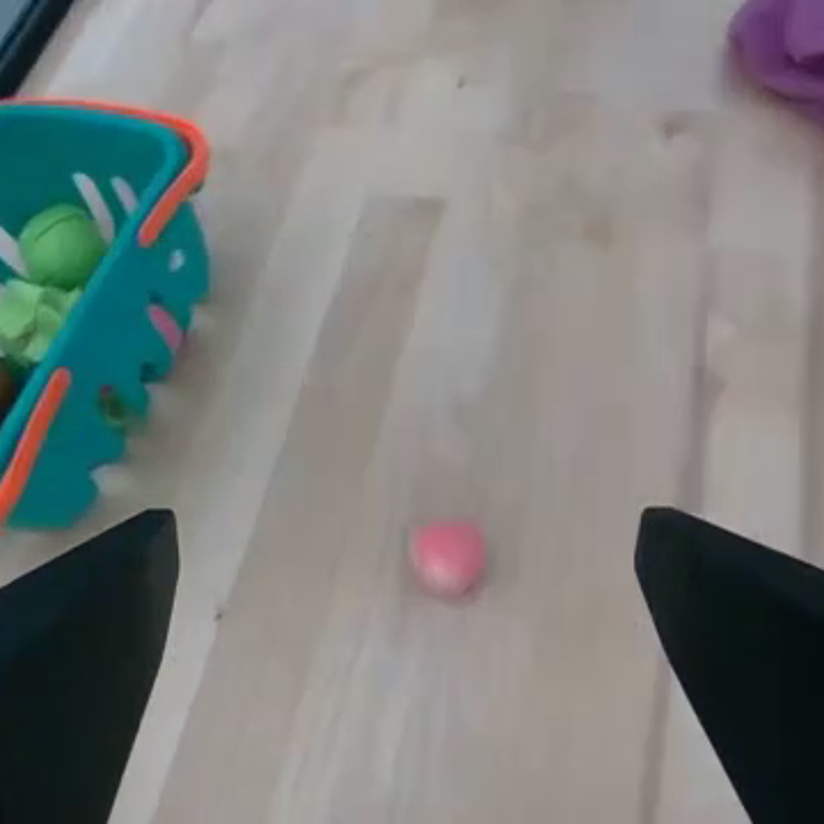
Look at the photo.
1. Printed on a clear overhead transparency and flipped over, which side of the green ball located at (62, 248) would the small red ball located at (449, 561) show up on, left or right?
left
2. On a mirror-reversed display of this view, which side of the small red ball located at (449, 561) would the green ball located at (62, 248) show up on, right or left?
right
